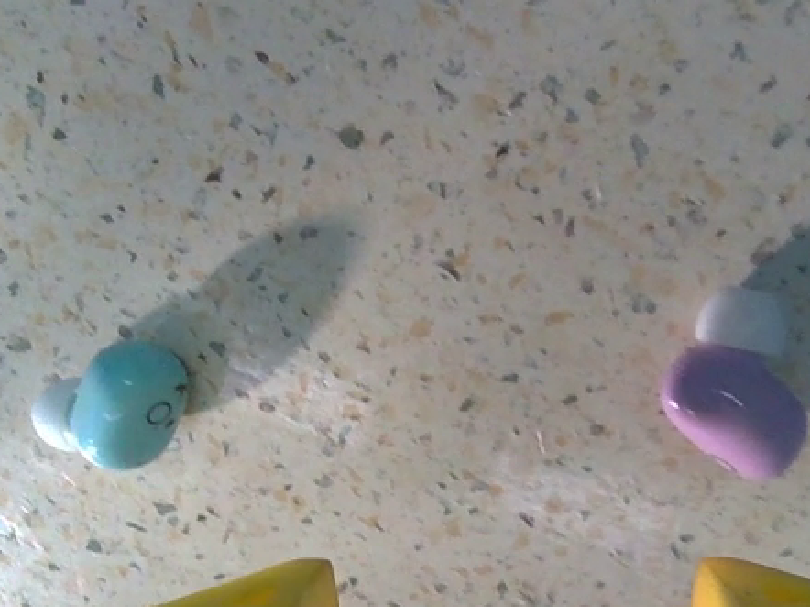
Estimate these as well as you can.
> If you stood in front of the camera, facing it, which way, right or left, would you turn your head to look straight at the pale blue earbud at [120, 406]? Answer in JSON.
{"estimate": "right"}
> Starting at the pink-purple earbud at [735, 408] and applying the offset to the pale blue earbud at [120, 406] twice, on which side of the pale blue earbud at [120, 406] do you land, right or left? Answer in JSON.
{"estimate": "left"}
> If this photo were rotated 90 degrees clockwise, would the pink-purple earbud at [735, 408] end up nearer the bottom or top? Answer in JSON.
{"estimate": "bottom"}
